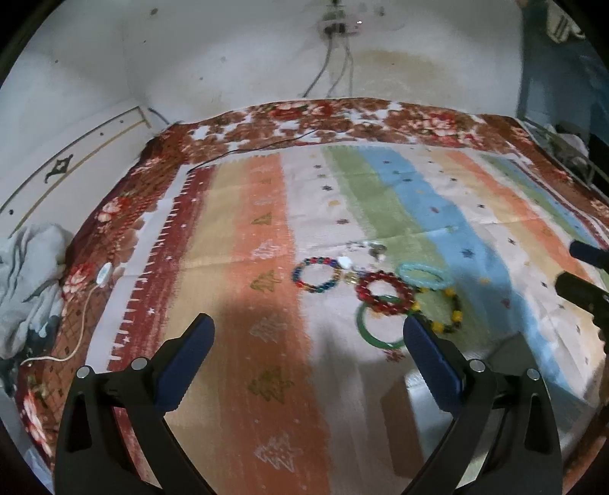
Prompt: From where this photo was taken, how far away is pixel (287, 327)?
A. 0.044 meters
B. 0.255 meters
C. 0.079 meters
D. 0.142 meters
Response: B.

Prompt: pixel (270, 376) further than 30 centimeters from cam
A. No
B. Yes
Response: A.

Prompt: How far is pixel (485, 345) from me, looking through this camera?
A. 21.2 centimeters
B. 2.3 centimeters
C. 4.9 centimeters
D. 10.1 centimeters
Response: A.

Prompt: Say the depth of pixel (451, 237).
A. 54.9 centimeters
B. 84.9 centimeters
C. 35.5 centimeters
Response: C.

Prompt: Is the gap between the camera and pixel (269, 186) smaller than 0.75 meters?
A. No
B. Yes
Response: B.

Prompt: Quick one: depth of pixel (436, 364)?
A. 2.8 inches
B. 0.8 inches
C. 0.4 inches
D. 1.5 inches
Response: A.

